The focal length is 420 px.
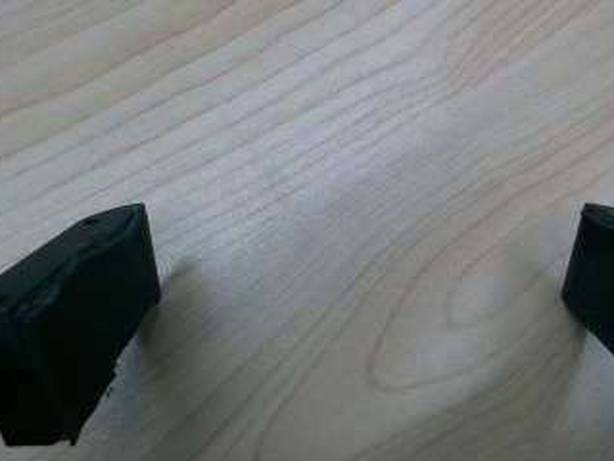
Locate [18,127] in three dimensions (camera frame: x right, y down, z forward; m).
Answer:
(-0.077, -0.028, 0.116)

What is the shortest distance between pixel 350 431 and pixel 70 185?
9.0cm

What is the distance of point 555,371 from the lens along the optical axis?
0.286 feet

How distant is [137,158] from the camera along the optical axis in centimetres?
11.1

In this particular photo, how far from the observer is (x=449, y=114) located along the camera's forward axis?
112 millimetres

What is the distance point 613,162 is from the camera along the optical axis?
0.344 feet

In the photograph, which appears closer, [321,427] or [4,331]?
[4,331]

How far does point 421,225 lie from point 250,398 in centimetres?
5.6

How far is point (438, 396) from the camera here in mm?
87

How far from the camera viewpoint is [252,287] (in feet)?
0.320

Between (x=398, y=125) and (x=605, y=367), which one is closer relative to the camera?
(x=605, y=367)

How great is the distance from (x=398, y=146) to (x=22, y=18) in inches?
4.74

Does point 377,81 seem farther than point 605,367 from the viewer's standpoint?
Yes

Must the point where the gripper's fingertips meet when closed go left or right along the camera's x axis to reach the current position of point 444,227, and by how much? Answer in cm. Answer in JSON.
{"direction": "right", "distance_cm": 1.7}

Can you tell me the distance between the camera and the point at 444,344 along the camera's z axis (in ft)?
0.297

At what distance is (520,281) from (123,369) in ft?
0.301

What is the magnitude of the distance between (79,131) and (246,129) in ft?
0.147

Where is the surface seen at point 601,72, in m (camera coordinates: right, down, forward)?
(0.086, -0.046, 0.116)

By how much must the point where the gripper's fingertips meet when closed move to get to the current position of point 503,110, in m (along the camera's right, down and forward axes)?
(0.038, -0.035, 0.001)

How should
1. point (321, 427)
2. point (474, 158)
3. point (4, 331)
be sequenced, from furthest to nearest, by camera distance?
point (474, 158)
point (321, 427)
point (4, 331)

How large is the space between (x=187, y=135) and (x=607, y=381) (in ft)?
0.382

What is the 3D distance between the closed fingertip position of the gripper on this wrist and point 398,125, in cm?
3.1

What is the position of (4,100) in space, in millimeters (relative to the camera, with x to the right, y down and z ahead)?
(-83, -36, 120)

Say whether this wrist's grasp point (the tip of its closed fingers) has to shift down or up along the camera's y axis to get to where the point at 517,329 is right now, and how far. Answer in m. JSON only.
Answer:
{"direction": "down", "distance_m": 0.020}

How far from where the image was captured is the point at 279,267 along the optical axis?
0.324ft

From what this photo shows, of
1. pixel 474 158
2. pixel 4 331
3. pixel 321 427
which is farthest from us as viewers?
pixel 474 158

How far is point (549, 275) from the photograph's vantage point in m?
0.095
